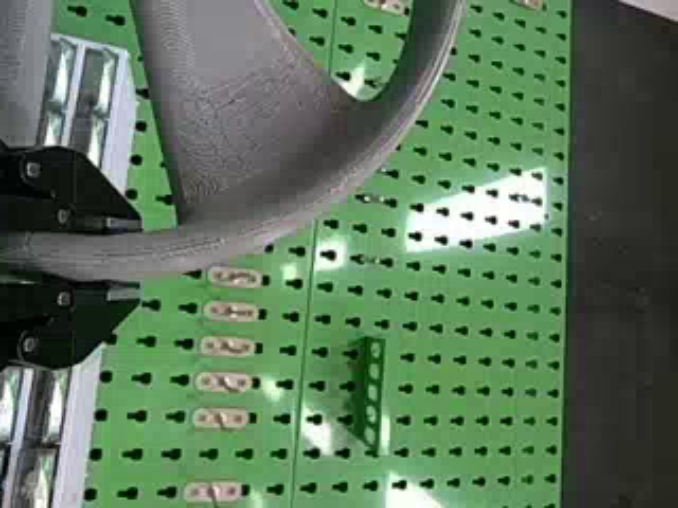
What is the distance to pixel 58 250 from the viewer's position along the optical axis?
0.12 metres

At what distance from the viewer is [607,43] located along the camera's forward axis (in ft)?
3.42

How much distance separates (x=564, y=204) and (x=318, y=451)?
2.102ft

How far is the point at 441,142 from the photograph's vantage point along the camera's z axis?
80.8cm

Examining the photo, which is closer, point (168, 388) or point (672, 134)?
point (168, 388)

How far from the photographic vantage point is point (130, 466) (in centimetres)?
59.1

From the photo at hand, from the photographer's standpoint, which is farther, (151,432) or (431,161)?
(431,161)

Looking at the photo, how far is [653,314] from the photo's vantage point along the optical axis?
3.390 feet

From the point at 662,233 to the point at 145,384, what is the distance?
112.2 centimetres

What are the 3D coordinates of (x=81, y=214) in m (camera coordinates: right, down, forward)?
(-0.070, -0.011, 0.122)

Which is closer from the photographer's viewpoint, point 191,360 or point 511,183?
point 191,360

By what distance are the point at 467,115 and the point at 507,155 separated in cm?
10.7

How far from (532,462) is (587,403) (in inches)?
9.09

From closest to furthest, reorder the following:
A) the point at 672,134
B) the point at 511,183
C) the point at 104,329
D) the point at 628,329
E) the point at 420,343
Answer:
the point at 104,329
the point at 420,343
the point at 511,183
the point at 628,329
the point at 672,134

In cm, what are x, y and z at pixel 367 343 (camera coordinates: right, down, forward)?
(4.3, 13.7, 69.9)

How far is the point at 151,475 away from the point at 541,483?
0.65 m

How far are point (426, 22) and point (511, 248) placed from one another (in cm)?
72.2

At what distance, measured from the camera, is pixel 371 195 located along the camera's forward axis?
2.470 ft

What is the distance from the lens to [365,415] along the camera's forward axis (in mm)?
678

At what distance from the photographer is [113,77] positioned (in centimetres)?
48.9

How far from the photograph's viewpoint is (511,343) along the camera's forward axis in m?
0.81

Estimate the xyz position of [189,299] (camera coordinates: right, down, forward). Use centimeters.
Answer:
(-21.1, 6.5, 63.9)

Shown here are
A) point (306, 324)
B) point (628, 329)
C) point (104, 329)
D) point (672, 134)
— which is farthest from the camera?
point (672, 134)
